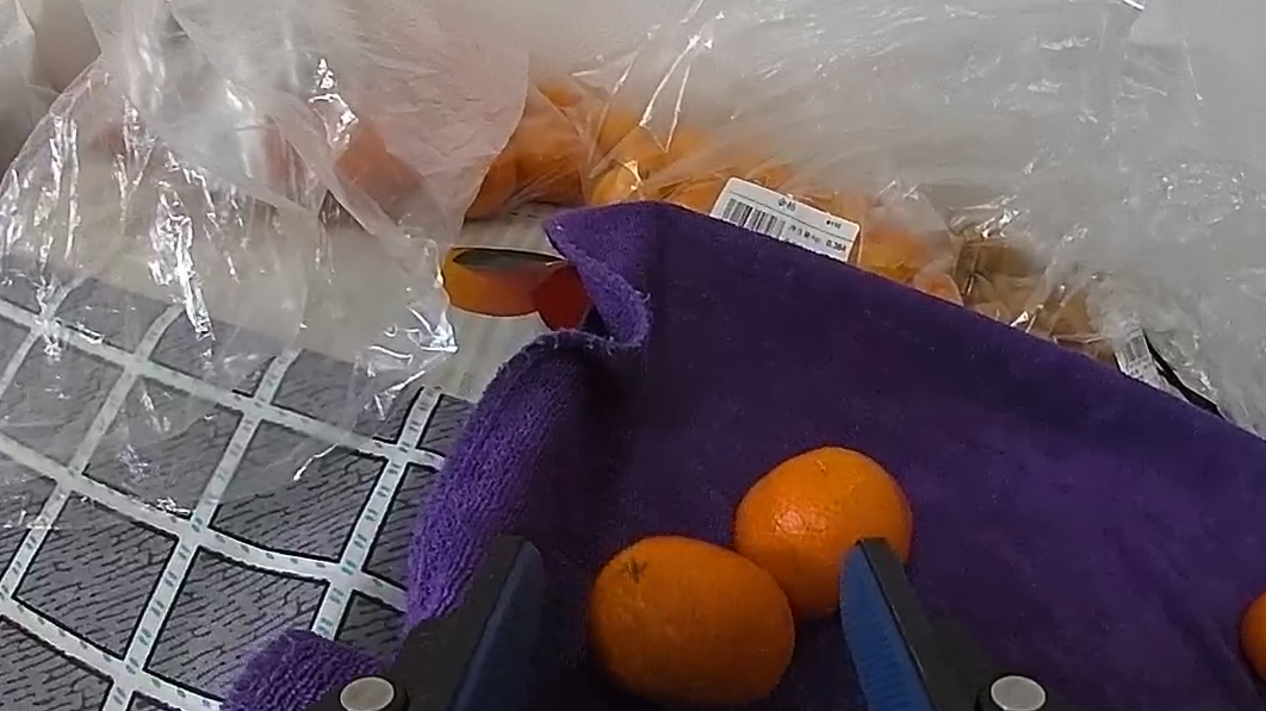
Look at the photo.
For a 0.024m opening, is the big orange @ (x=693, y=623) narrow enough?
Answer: no
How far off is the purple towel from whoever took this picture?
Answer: Approximately 0.227m.
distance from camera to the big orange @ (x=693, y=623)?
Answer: Estimated at 0.126m.
